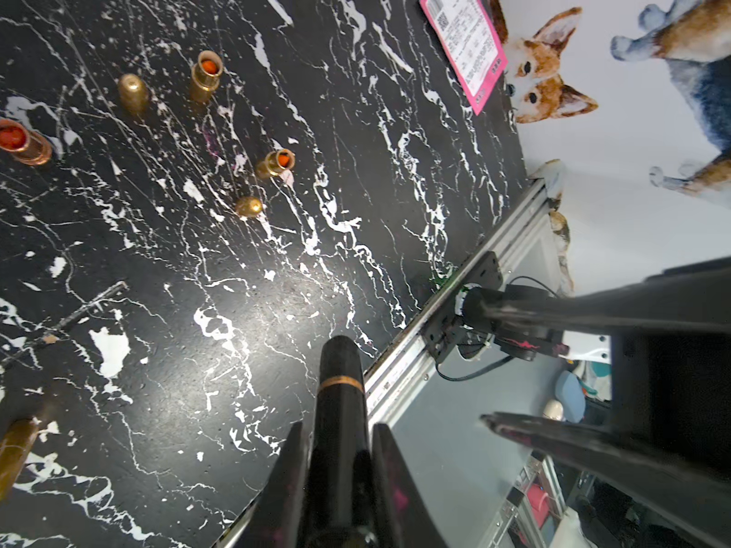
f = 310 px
distance camera point (113, 64)
A. 221 mm B. 351 mm C. 139 mm D. 556 mm
A.

How far is point (640, 108) from where the picture was taken?
A. 2085 mm B. 4419 mm C. 984 mm D. 464 mm
D.

Distance from camera to point (488, 186): does it exceed 200 mm?
A. Yes B. No
A.

Is point (569, 269) at a shallower depth than point (629, 247)?
A. Yes B. No
B.

From the camera's point of view, is point (290, 262) or point (552, 392) farther away?
A. point (290, 262) B. point (552, 392)
B.

